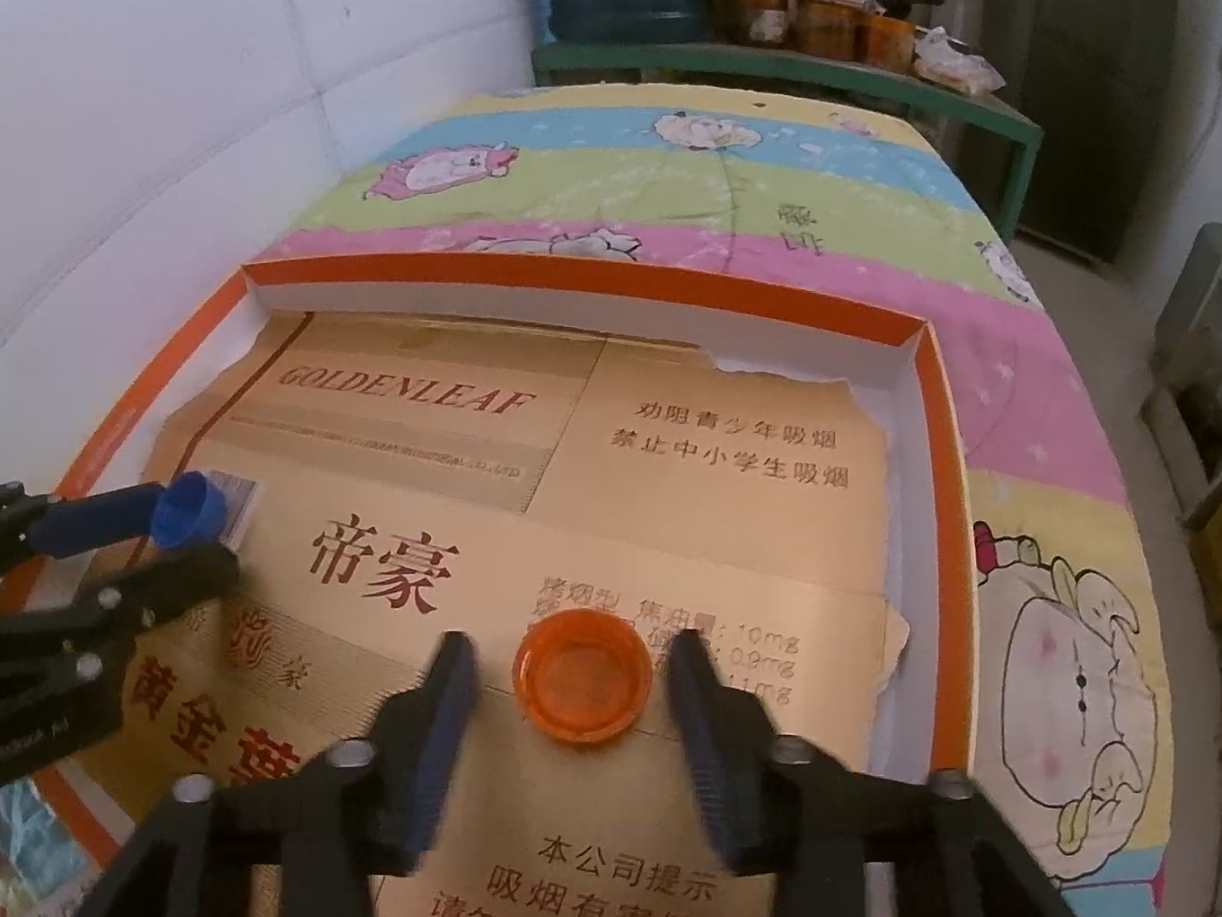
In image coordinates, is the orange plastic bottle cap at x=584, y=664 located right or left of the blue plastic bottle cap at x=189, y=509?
Right.
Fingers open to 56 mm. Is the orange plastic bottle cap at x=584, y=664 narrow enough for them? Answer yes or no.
Yes.
